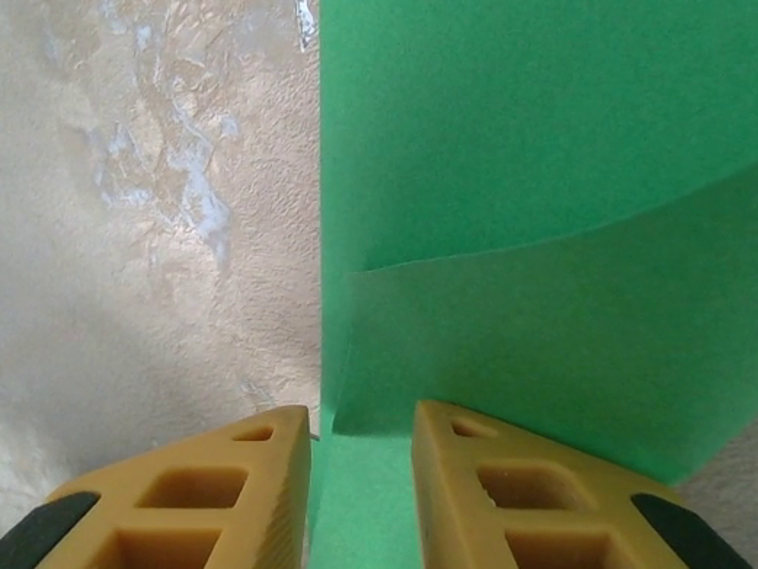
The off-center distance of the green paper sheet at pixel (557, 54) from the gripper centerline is 2.2 centimetres right.
